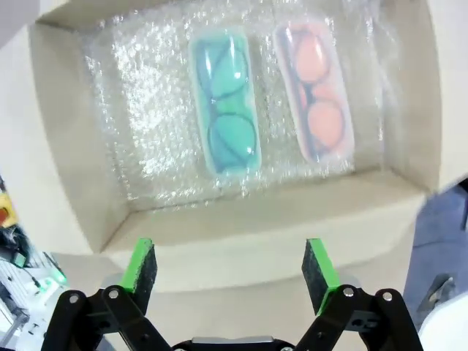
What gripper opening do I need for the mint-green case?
60 mm
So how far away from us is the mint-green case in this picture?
256 mm
